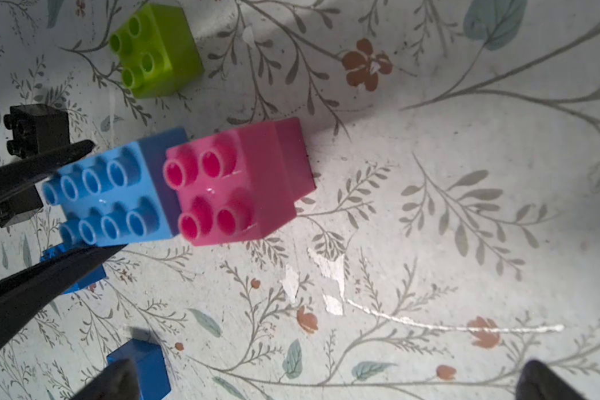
As pictured, is the pink brick @ column 239, row 176 to the right or the left of the gripper fingers?

Left.

Which vertical direction in the frame moves the gripper away from the lime green brick @ column 151, row 45?

Down.

Does shifting the gripper rightward move it toward the lime green brick @ column 151, row 45?

No.

Based on this camera view, which vertical direction (up or down) moves the gripper away from the pink brick @ column 239, row 176?

Down.

When the pink brick @ column 239, row 176 is moved over to the lime green brick @ column 151, row 45, does it end up farther from the camera or closer to it?

Farther.

